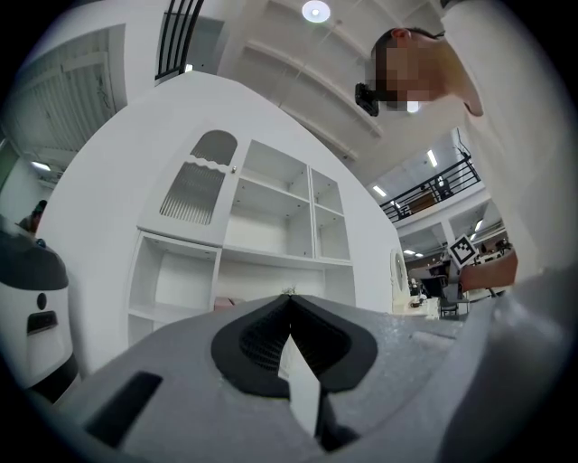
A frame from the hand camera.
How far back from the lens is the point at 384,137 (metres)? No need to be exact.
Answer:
4.18 m
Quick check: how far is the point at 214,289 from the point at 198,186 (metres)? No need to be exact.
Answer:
0.38 m
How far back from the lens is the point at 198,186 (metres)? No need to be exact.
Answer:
0.45 m
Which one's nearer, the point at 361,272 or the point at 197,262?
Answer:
the point at 197,262
